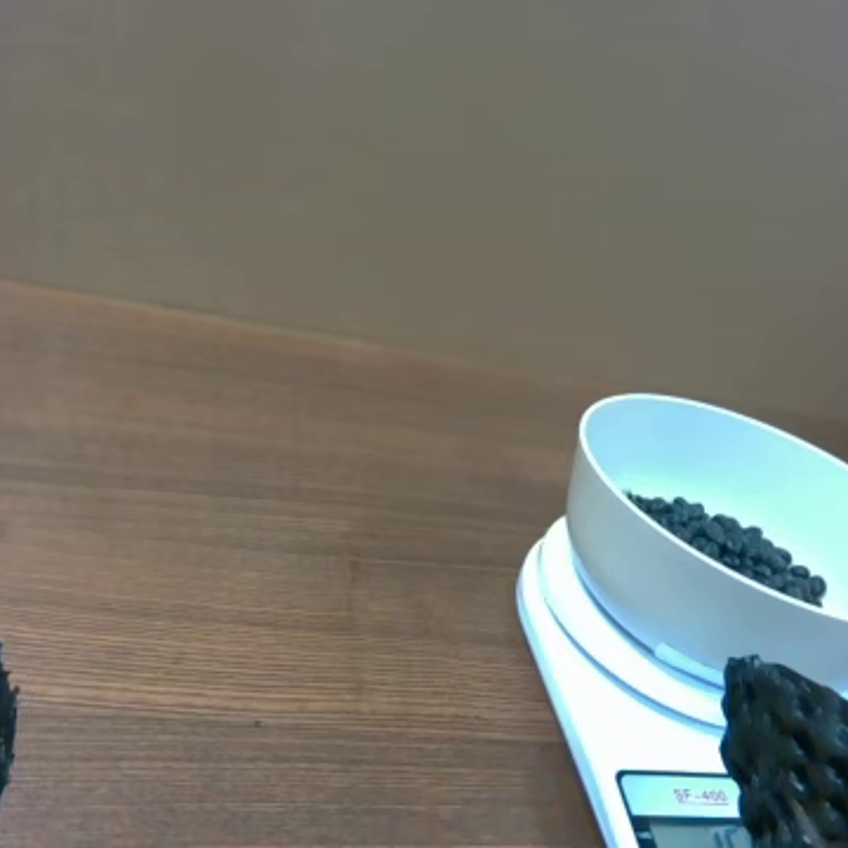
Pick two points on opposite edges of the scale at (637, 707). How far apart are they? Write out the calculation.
Real span ≈ 5.5 cm
Edge pixels: (558, 720), (686, 671)
Span in the image = √((686 - 558)² + (720 - 671)²) = 137 px
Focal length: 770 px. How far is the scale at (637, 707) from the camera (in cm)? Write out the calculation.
Depth = focal length × real span / span in the image = 770 × 5.5 / 137 = 30.9 cm
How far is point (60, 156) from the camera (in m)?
0.533
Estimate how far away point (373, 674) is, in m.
0.326
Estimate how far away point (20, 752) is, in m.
0.259
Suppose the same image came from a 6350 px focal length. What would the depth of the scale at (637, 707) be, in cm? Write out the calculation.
Depth = focal length × real span / span in the image = 6350 × 5.5 / 137 = 254.9 cm
